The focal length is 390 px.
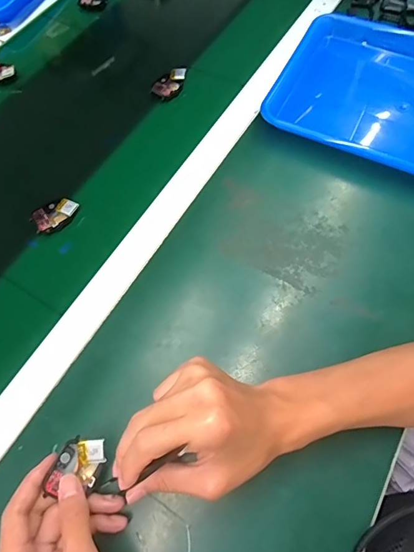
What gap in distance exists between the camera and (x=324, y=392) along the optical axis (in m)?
0.326

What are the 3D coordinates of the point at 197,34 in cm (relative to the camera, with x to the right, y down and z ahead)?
(-6.1, -151.7, 238.6)

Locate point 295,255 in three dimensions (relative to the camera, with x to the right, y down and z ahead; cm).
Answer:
(9.8, -2.3, 43.8)

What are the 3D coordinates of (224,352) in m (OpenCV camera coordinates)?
(0.017, 0.077, 0.396)

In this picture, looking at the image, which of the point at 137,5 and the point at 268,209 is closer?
the point at 268,209

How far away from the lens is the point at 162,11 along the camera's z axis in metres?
2.280

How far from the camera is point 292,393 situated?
1.072ft

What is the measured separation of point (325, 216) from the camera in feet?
1.504

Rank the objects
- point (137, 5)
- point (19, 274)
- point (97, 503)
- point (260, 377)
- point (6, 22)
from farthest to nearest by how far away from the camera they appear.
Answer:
point (137, 5) → point (6, 22) → point (19, 274) → point (260, 377) → point (97, 503)

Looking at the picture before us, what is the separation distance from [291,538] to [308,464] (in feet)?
0.192

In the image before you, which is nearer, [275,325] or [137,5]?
[275,325]

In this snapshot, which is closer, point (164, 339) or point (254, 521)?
point (254, 521)

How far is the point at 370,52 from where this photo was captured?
22.56 inches

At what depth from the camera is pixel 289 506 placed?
341 millimetres

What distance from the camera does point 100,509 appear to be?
31.7 centimetres

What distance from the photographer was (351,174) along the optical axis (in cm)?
49.0

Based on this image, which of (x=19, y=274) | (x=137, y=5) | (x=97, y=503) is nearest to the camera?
(x=97, y=503)

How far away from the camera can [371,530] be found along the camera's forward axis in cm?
33.2

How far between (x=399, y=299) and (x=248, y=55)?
593mm

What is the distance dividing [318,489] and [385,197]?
327 mm

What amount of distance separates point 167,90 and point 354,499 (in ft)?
1.724

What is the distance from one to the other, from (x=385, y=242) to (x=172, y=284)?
24.5 centimetres

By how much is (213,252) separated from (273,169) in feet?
0.482
